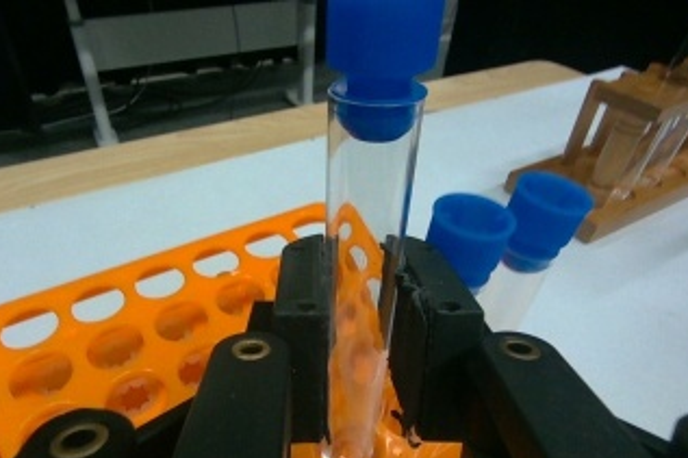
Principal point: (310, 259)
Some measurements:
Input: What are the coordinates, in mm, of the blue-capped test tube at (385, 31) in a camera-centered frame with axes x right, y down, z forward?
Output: (9, -27, 54)
